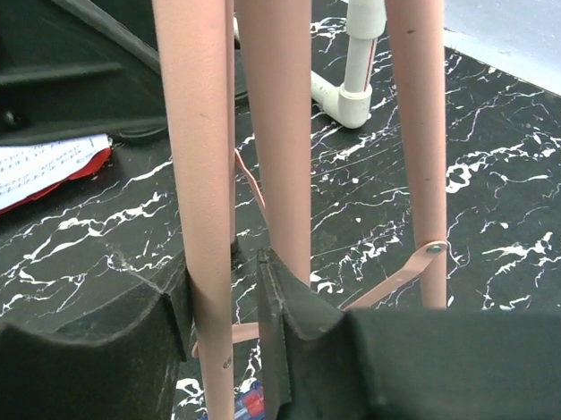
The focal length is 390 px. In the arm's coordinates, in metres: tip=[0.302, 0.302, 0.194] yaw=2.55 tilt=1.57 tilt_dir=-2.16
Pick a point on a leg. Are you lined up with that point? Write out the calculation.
Leg: at (190, 12)
Where the gripper would land if lowered vertically: (224, 255)
Error right in the image: about 0.007 m (as if seen from straight overhead; perspective puts the point's pixel left of the landing spot)
Error up in the image: about 0.005 m
Image right, in the arm's axes = (cos(yaw), sin(yaw)) = (cos(2.55), sin(2.55)) = (-0.830, 0.558)
Image up, in the arm's axes = (-sin(yaw), cos(yaw)) = (-0.558, -0.830)
Move = error right * image right + error up * image up = 0.007 * (-0.830, 0.558) + 0.005 * (-0.558, -0.830) = (-0.009, 0.000) m
New position = tip + move = (0.302, 0.302) + (-0.009, 0.000) = (0.293, 0.302) m
Distance to move = sqrt((-0.009)^2 + 0.000^2) = 0.009 m
Lined up (within 0.02 m)? 0.009 < 0.02, so yes
